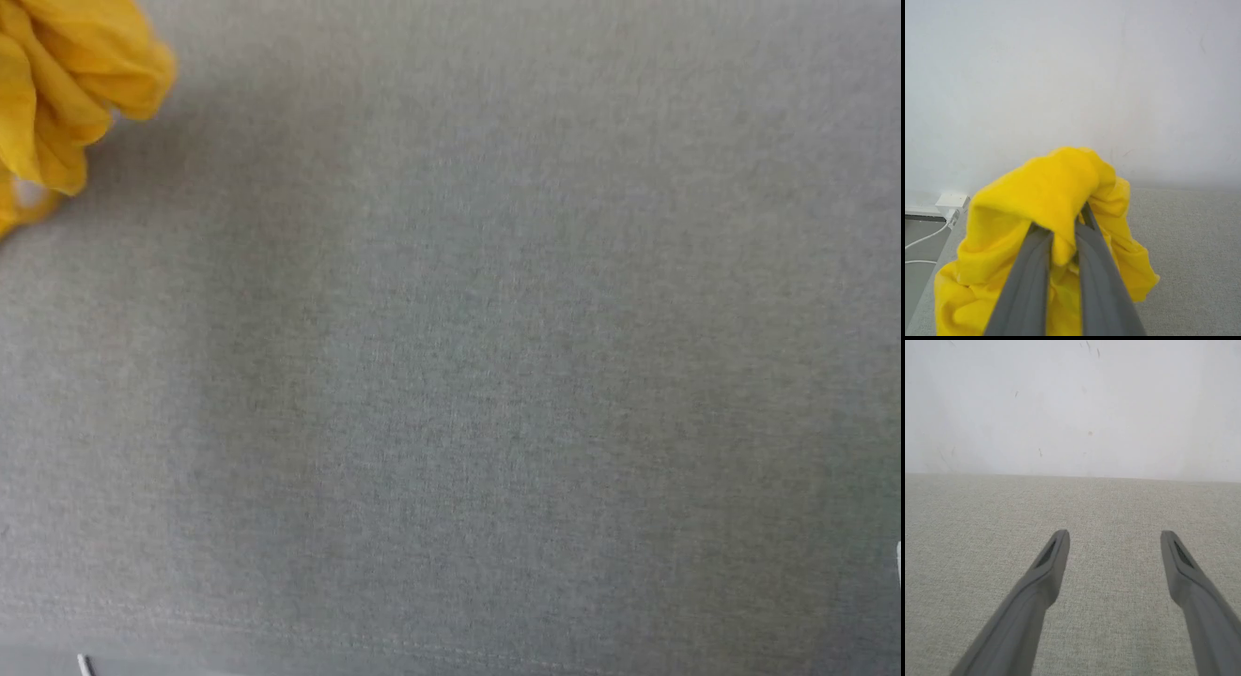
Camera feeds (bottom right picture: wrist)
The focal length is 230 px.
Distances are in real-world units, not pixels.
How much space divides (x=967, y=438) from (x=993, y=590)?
19.26 inches

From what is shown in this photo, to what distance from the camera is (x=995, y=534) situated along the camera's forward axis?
271 millimetres

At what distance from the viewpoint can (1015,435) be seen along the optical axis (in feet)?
1.83

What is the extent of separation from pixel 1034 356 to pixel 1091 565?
0.43 m

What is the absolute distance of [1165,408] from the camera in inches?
17.32

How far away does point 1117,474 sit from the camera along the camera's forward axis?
54.9 centimetres

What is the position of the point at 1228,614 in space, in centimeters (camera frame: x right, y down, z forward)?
(4.2, 3.0, 5.7)

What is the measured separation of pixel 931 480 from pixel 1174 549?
1.504 feet

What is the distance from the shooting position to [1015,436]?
56.1cm

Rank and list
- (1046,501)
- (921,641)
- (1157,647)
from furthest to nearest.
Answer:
(1046,501) → (921,641) → (1157,647)

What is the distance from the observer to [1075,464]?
0.56 metres

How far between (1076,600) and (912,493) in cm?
33.3

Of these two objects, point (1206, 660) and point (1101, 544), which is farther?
point (1101, 544)

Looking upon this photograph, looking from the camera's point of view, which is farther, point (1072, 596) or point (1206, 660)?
point (1072, 596)

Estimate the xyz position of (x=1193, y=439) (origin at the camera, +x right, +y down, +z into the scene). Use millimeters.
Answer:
(254, -147, 458)

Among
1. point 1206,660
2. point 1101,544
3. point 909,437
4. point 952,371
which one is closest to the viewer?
point 1206,660

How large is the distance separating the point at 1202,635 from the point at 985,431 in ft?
1.99

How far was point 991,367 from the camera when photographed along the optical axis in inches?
19.25

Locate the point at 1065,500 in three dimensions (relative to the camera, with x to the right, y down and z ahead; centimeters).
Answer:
(-1.0, -1.1, 32.9)

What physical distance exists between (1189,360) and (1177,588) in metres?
0.46

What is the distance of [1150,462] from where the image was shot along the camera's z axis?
20.08 inches

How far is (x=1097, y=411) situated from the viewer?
18.89 inches

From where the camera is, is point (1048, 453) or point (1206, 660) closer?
point (1206, 660)
